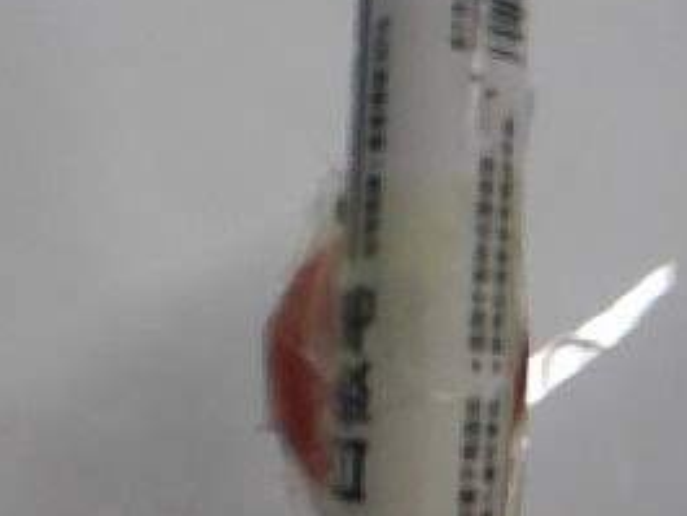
1. Point x=182, y=278 nearer to the lens than point x=664, y=431?
Yes.
2. Distance of point x=250, y=265 from the lens?
Approx. 18.3 cm.
3. distance camera point x=167, y=328
Approx. 17.5 cm.
4. Based on this photo, what's the distance between point x=250, y=265 and point x=286, y=45?
Approx. 3.6 cm.
5. What's the range from the camera to point x=346, y=94?
Approx. 19.9 cm.
6. What distance separates point x=286, y=45 from the camera?
Approx. 19.6 cm.
7. What's the distance from my viewpoint to point x=185, y=63?
Approx. 18.7 cm.
8. How far is it from point x=167, y=328 over to point x=185, y=63?
Approx. 4.0 cm.
